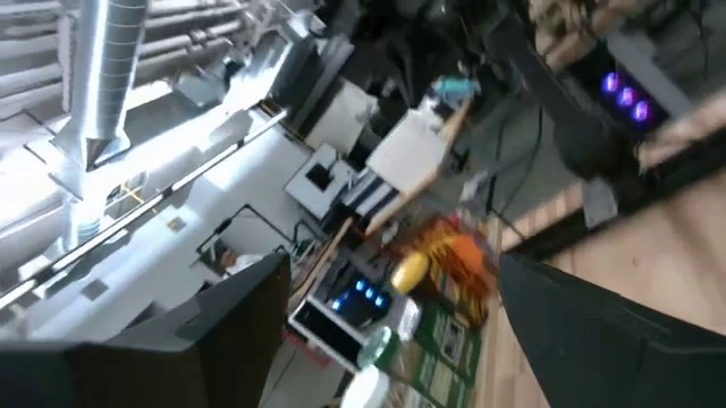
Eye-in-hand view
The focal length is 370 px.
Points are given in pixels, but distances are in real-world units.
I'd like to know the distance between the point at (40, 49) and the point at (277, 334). approx. 319 cm
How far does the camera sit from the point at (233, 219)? approx. 457 cm
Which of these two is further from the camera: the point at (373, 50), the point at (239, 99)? the point at (239, 99)
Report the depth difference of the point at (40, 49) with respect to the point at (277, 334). approx. 222 cm
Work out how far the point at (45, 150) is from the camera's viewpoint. approx. 279 cm
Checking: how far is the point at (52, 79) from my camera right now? approx. 251 cm
